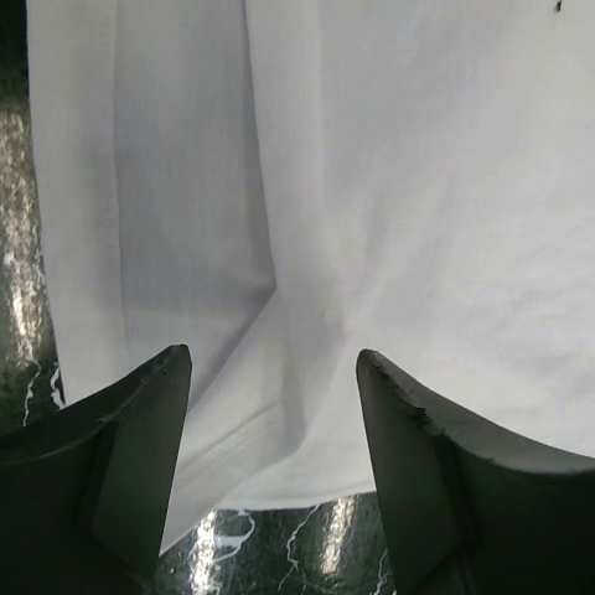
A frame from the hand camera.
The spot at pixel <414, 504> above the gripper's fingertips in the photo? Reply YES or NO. NO
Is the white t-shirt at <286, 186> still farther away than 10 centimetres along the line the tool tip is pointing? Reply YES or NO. NO
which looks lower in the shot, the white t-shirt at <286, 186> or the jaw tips the jaw tips
